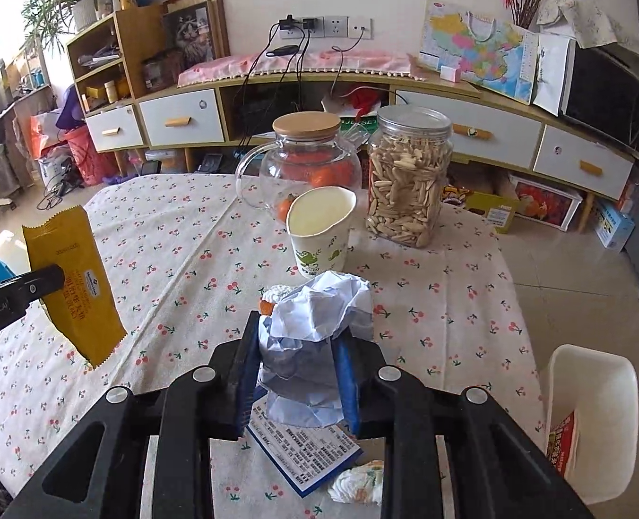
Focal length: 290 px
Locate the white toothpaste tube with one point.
I don't see a white toothpaste tube.
depth check: the seed jar beyond the surface at (x=419, y=61)? (yes/no)
No
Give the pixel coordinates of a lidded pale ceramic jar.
No lidded pale ceramic jar in view, so I can't say.
Can you see a crumpled pale-blue paper ball? (yes/no)
Yes
At which pixel can you see a small crumpled tissue, and how far away, in cm?
(x=358, y=483), 15.5 cm
Camera distance of the surface at (x=438, y=84), in cm? Reply in plain English.
It's roughly 65.3 cm from the lens.
does the surface at (x=202, y=327) exceed 20 cm in distance from the camera
(yes/no)
Yes
